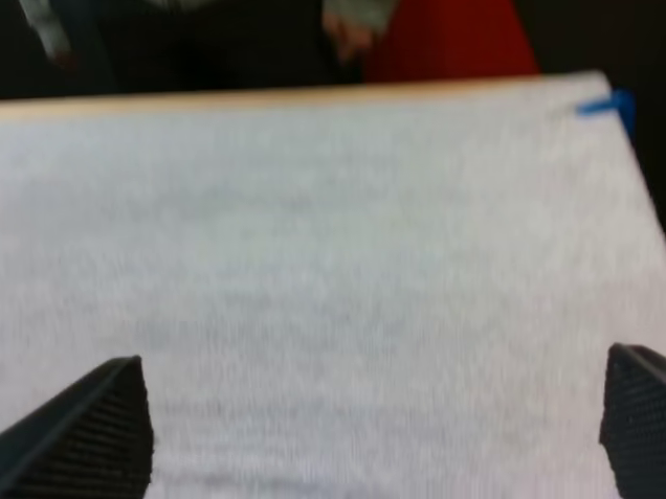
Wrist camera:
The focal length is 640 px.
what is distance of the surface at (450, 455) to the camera Estimated at 14.7 in.
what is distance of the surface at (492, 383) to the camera Estimated at 16.1 in.
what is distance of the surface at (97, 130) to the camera Estimated at 29.1 in.
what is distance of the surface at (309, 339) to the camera Estimated at 17.9 in.
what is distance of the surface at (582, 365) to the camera Estimated at 16.2 in.
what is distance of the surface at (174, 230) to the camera Estimated at 22.6 in.
